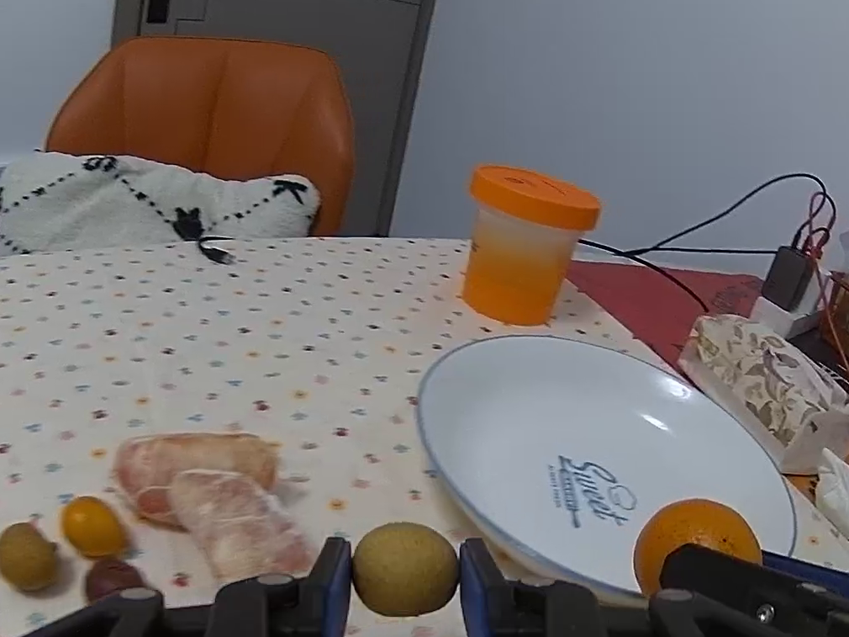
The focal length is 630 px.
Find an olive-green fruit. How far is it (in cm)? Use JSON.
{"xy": [403, 565], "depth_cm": 13.8}
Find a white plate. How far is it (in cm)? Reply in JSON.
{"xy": [557, 440], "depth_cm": 34.5}
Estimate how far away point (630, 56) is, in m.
1.00
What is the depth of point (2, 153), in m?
1.26
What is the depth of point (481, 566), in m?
0.13
